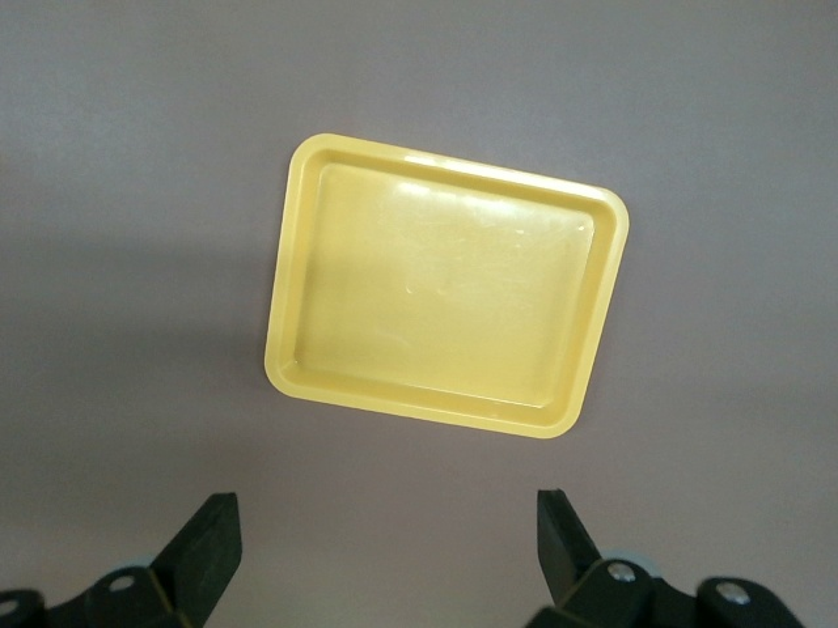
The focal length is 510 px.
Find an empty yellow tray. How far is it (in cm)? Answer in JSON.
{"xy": [445, 301], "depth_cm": 53.7}
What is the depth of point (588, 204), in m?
0.510
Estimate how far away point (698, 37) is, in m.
0.486
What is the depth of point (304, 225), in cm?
50.5
